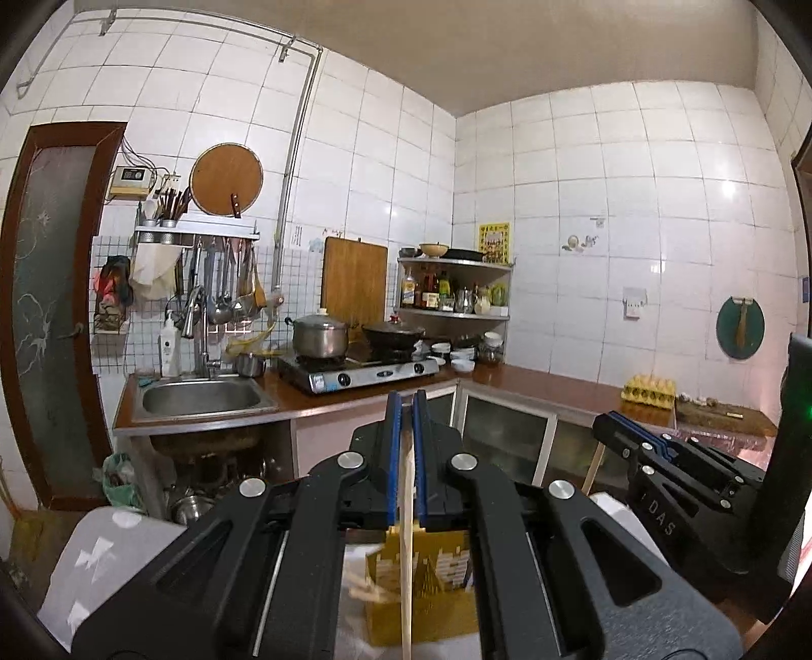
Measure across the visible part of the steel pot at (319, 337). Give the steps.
True span ≈ 24.7 cm
Edge pixels: (292, 343), (347, 328)
Span in the image = √((347 - 292)² + (343 - 328)²) = 57 px
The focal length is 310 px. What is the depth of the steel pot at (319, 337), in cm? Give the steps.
Depth = focal length × true span / span in the image = 310 × 24.7 / 57 = 134.3 cm
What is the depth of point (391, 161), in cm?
187.7
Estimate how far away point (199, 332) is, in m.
1.174
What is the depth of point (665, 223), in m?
1.244
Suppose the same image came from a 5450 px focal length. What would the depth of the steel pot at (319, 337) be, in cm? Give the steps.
Depth = focal length × true span / span in the image = 5450 × 24.7 / 57 = 2361.7 cm
